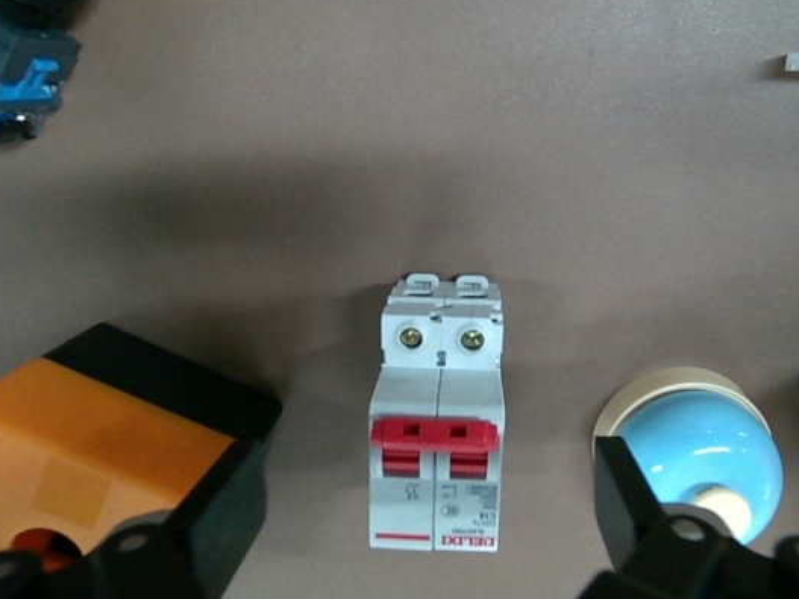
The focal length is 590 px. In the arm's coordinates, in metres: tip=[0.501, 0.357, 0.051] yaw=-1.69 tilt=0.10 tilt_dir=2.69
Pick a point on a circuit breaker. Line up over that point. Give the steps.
Circuit breaker: pixel (440, 413)
Going straight down, the gripper lands at: (428, 451)
Offset right in the image ≈ 0.003 m
Offset up in the image ≈ 0.015 m
Image right, in the arm's axes = (cos(yaw), sin(yaw)) = (cos(-1.69), sin(-1.69)) = (-0.119, -0.993)
Image up, in the arm's axes = (-sin(yaw), cos(yaw)) = (0.993, -0.119)
Move = offset right * image right + offset up * image up = 0.003 * (-0.119, -0.993) + 0.015 * (0.993, -0.119) = (0.015, -0.005) m
Target = tip + move = (0.501, 0.357) + (0.015, -0.005) = (0.516, 0.352) m
Length of the move = sqrt(0.015^2 + (-0.005)^2) = 0.016 m
Lined up before moving (within 0.02 m)? 0.016 < 0.02, so yes
